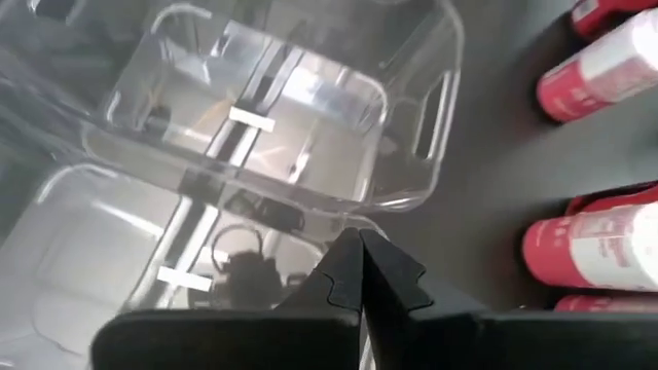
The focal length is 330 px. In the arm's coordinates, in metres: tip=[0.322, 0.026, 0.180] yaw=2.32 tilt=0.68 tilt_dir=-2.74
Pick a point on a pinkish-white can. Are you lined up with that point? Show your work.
Pinkish-white can: at (609, 72)
Where the gripper would land if lowered straight down: (287, 271)
Error right in the picture ≈ 0.281 m
Error up in the picture ≈ 0.181 m
Picture right, in the arm's axes = (cos(yaw), sin(yaw)) = (cos(2.32), sin(2.32)) = (-0.681, 0.732)
Picture up, in the arm's axes = (-sin(yaw), cos(yaw)) = (-0.732, -0.681)
Move = error right × picture right + error up × picture up = 0.281 × (-0.681, 0.732) + 0.181 × (-0.732, -0.681) = (-0.324, 0.082) m
Target = tip + move = (0.322, 0.026) + (-0.324, 0.082) = (-0.002, 0.108) m
Length of the move = √((-0.324)² + 0.082²) = 0.334 m
Lined up (within 0.02 m)? 0.334 ≥ 0.02, so no
